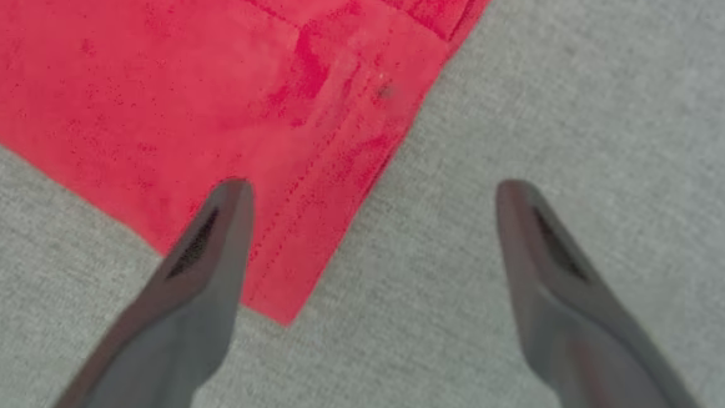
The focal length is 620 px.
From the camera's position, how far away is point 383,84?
172 mm

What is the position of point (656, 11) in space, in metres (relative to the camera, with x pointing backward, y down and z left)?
(-0.181, -0.059, -0.090)

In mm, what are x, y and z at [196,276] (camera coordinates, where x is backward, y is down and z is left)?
(-85, 10, 23)

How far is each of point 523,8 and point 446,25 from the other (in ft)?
0.081

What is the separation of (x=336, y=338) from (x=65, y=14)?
122mm

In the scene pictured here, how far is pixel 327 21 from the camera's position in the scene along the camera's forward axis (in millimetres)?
169

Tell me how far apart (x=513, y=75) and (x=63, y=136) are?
132 millimetres

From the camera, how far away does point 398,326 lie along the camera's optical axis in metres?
0.187

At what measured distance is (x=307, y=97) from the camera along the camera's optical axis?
0.561 ft

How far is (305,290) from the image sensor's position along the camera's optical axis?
0.595 feet

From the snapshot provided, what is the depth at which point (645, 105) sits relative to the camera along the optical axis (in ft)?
0.604

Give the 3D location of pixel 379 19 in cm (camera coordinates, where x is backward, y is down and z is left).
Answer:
(-16.9, -5.2, -0.5)

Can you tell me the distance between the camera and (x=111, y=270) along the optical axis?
18.0cm

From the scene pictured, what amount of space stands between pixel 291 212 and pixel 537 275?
10.1cm

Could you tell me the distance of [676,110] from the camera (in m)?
0.185

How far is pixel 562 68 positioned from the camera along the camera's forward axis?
0.180 meters

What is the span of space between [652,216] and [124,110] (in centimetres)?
16.1

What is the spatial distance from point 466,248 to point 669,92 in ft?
0.258
